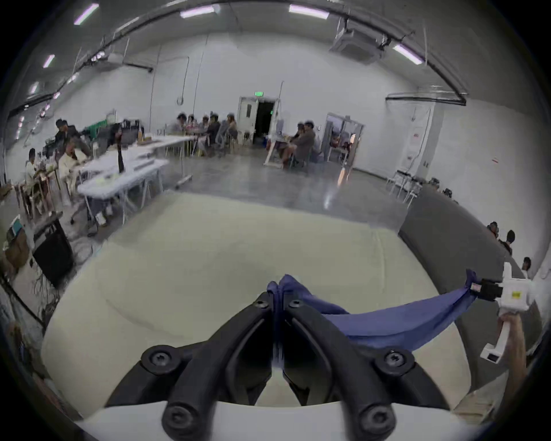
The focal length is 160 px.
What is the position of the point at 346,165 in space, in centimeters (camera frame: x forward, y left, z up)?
(656.6, -312.7, 245.9)

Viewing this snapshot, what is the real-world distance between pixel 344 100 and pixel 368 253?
6.857m

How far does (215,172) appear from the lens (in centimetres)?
308.1

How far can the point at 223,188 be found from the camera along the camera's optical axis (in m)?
2.474

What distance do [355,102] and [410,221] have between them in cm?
659.1

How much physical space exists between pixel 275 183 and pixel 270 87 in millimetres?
4715

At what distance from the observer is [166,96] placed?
15.399 ft

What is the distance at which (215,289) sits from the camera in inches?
21.21

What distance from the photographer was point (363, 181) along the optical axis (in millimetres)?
5225

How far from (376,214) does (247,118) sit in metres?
5.741

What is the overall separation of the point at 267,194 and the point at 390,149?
22.810 feet

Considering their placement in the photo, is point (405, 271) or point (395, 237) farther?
point (395, 237)

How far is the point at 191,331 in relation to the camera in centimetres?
38.5

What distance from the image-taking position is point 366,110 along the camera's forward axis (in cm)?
511.5

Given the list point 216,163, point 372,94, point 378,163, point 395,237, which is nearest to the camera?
point 395,237

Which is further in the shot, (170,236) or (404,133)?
(404,133)

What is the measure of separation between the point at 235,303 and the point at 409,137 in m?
8.966

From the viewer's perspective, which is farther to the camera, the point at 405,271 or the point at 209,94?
the point at 209,94

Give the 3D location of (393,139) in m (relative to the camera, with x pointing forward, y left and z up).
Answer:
(5.570, -5.341, 3.706)

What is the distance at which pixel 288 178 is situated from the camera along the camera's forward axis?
3.503 m

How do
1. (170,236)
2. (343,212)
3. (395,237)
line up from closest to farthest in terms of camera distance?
1. (170,236)
2. (395,237)
3. (343,212)

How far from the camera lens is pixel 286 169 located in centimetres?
414.2

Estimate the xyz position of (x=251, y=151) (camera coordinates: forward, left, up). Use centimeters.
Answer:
(547.9, 85.5, 248.7)
